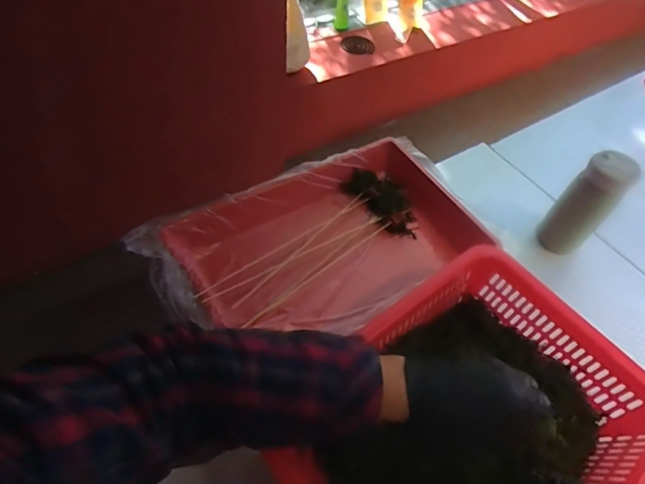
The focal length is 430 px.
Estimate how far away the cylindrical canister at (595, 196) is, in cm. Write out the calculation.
Edges: (627, 155), (547, 250)
True span: about 17.5 cm
Span in pixels = sqrt((627 - 547)^2 + (250 - 155)^2) = 124 px
Distance from the camera = focal length * true span / span in pixels = 430 * 17.5 / 124 = 60.7 cm
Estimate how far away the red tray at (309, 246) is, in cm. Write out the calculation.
Edges: (200, 298), (458, 203)
True span: about 38.6 cm
Span in pixels = sqrt((458 - 200)^2 + (298 - 203)^2) = 275 px
Distance from the camera = focal length * true span / span in pixels = 430 * 38.6 / 275 = 60.4 cm
